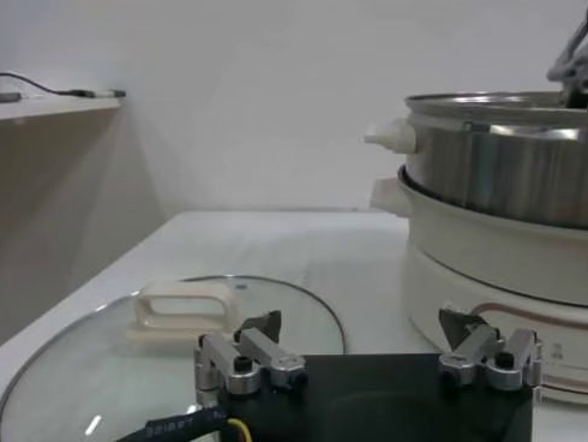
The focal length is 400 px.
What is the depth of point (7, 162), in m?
0.761
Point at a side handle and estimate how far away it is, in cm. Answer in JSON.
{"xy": [391, 137], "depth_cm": 34.5}
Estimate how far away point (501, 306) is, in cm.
29.2
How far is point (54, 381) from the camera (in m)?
0.334
